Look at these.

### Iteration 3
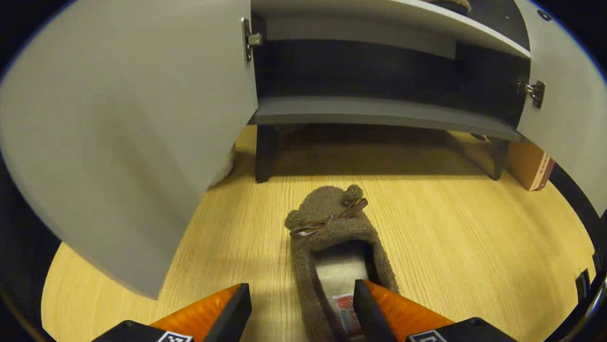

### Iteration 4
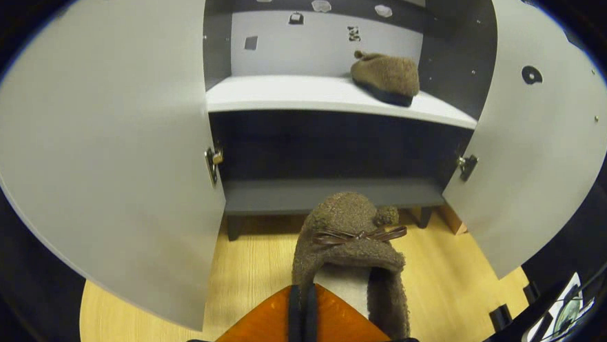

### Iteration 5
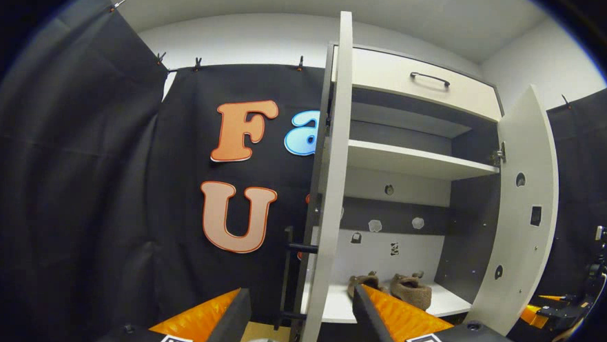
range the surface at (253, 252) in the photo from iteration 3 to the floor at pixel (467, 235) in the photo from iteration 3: 31 cm
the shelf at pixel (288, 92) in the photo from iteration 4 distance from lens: 32 cm
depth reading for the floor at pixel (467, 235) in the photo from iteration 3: 25 cm
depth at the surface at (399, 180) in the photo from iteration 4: 47 cm
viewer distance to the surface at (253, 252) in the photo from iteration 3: 27 cm
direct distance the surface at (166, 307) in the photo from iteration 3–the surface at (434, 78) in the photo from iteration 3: 77 cm
